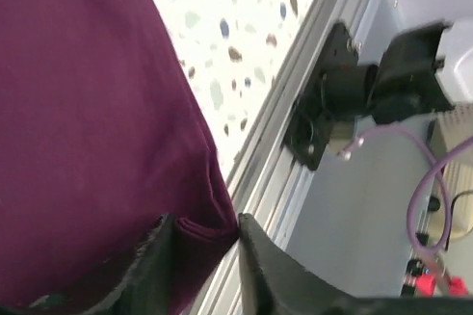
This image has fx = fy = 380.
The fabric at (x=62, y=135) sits 8 centimeters from the gripper's fingertips.
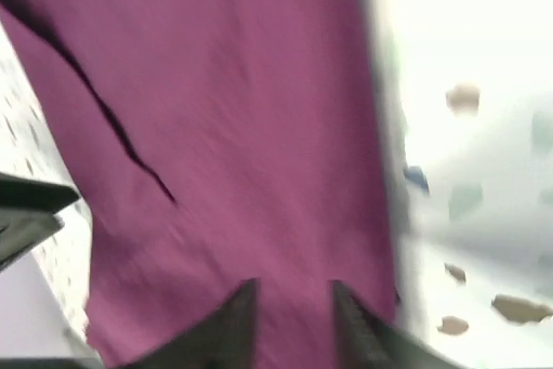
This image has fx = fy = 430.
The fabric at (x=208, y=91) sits 11 centimeters from the gripper's fingertips.
